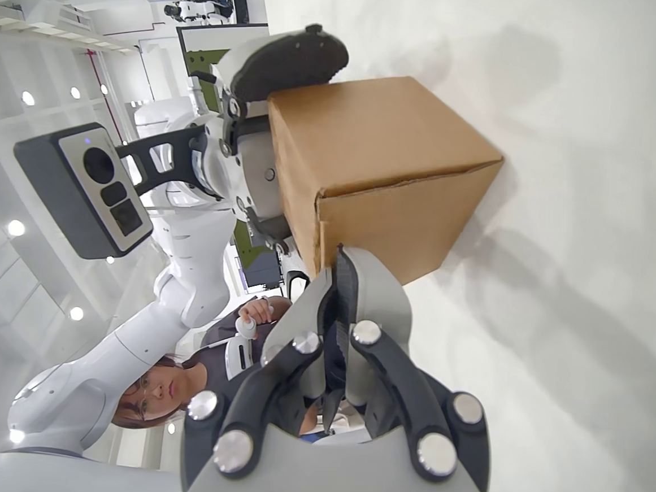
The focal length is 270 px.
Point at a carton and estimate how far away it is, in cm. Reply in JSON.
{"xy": [383, 165], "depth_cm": 10.4}
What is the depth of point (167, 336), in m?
0.47
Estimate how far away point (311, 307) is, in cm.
10.2
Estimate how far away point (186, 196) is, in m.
0.28
